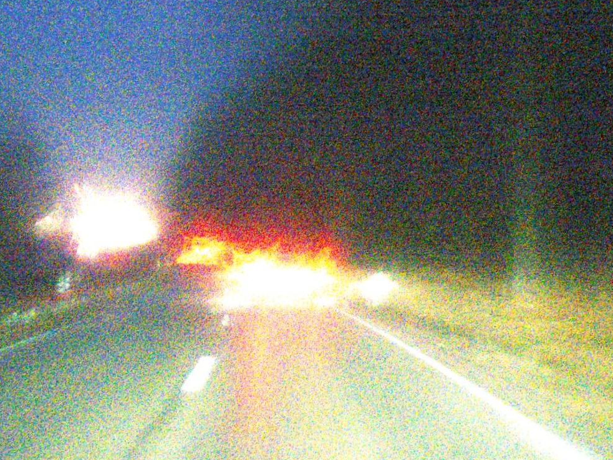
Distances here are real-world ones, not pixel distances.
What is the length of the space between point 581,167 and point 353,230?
38.9 metres

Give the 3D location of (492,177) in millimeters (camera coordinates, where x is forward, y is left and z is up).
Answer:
(28486, -5271, 1416)

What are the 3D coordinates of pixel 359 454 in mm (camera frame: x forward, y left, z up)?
(8236, -438, -1758)

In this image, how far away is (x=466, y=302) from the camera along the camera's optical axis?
1025 inches

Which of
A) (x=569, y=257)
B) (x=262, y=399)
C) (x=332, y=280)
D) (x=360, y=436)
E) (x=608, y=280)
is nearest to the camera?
(x=360, y=436)

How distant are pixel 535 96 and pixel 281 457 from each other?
17473 millimetres

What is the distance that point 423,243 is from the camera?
4263 centimetres

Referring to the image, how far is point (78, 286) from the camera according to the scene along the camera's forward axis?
29.3 metres

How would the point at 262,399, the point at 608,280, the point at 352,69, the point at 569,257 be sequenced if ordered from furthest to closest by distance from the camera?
the point at 352,69
the point at 569,257
the point at 608,280
the point at 262,399

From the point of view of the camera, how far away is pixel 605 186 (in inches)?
892

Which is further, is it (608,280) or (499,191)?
(499,191)

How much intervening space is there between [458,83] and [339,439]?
64.4 ft

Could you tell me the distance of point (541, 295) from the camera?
23770mm

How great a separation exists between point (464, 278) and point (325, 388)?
2224 cm

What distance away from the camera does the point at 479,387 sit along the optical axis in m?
12.6

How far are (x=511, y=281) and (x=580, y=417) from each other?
15095mm

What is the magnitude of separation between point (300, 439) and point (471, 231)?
1242 inches

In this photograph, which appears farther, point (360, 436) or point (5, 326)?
point (5, 326)

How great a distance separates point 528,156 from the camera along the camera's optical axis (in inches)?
933

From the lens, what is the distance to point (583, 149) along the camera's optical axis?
24.4m

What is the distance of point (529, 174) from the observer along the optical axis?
23.8 m

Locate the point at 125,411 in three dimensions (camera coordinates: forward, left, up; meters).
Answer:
(10.49, 1.89, -1.80)

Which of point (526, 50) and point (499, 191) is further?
point (499, 191)
